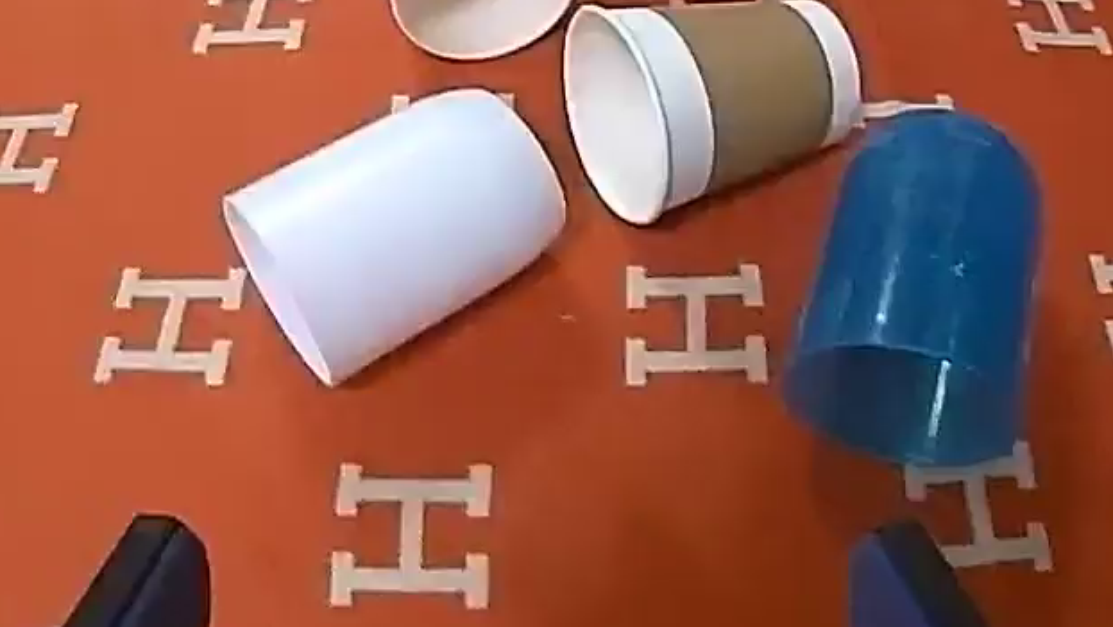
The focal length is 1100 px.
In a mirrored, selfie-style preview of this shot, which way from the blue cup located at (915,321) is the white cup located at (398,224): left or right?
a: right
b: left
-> a: right
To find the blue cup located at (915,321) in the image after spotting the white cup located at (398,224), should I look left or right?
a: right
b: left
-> a: right
